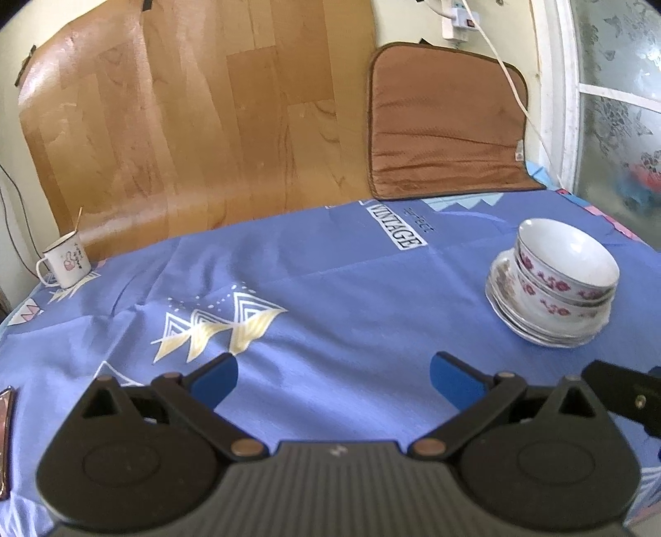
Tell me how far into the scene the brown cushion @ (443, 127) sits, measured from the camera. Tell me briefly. 20.7 inches.
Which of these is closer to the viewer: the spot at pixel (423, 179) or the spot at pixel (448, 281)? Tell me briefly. Should be the spot at pixel (448, 281).
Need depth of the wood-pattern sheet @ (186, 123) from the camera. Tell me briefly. 18.2 inches or so.
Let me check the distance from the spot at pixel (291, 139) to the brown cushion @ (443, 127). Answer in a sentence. My estimate is 11.6 inches.
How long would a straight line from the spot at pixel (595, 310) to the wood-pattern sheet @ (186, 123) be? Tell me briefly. Straight line: 25.0 inches.
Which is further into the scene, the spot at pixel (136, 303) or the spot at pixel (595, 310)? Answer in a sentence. The spot at pixel (136, 303) is farther.
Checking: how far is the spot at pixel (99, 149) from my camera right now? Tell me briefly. Close to 17.3 inches.
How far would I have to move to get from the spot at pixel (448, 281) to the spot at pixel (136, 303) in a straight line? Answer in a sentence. My estimate is 14.5 inches.
